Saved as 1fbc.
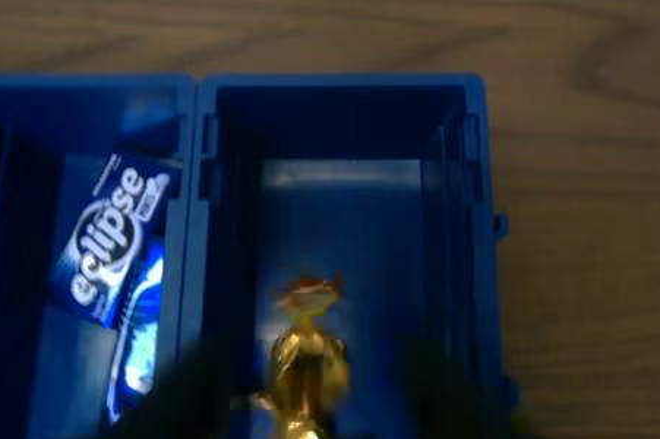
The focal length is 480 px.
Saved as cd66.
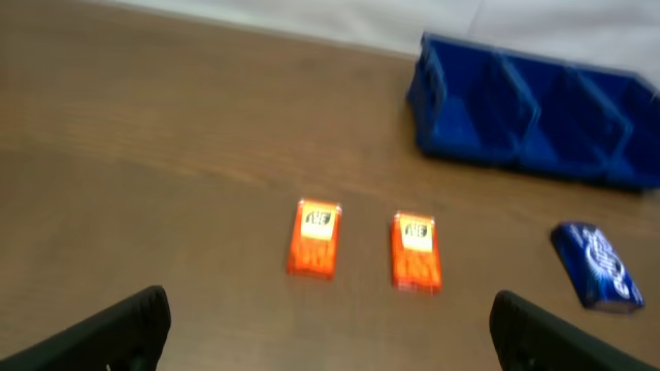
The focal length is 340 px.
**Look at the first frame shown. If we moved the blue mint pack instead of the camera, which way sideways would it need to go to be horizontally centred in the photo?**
right

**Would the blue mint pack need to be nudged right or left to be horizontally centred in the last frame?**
left

